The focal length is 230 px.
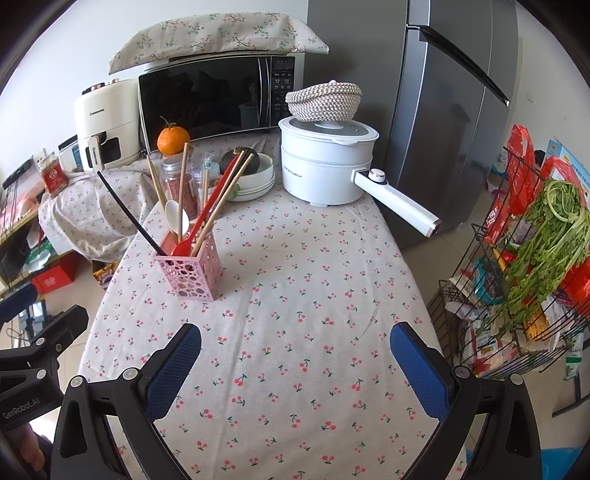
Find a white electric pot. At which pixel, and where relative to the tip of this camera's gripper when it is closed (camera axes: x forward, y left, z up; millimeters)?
(325, 166), offset (308, -57, 227)

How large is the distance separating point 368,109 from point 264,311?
2.014 feet

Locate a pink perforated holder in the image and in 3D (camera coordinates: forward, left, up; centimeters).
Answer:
[192, 268], at (28.3, 14.0, -1.2)

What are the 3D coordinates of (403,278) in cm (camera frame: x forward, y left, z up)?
(38.6, -19.8, -3.6)

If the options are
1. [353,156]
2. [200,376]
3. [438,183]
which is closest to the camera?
[200,376]

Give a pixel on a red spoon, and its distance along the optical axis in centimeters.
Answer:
(194, 232), 29.0 centimeters

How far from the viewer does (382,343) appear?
29.8 centimetres

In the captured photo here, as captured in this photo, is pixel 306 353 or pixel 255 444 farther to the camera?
pixel 306 353

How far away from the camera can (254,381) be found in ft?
0.840

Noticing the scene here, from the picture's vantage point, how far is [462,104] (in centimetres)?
43.5

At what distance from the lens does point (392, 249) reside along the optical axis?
1.438 feet

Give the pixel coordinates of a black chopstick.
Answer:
(129,214)

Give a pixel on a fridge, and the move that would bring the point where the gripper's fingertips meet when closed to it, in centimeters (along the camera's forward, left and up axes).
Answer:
(443, 111), offset (30.4, -40.6, 44.9)

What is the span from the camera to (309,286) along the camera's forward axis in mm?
370

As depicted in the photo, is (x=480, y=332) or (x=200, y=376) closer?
(x=200, y=376)

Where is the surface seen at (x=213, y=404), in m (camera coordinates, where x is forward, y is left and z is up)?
(0.228, 0.104, -0.181)

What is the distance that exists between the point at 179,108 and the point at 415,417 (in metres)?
0.805

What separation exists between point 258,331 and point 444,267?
867 mm

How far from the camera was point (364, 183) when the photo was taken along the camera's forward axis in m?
0.438

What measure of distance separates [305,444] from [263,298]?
0.727ft

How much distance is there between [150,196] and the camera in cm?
57.3

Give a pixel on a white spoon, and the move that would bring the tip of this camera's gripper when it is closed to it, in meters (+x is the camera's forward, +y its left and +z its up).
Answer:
[175,218], offset (0.160, 0.174, 0.096)

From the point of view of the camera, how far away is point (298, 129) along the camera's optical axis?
411 millimetres
